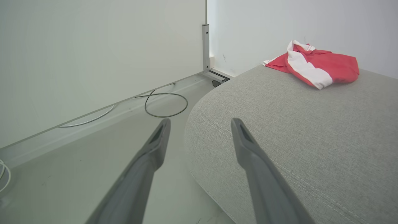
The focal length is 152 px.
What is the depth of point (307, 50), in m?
0.388
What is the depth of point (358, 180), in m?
0.182
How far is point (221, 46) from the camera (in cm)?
98.4
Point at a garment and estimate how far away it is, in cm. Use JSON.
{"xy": [313, 65], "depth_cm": 33.3}
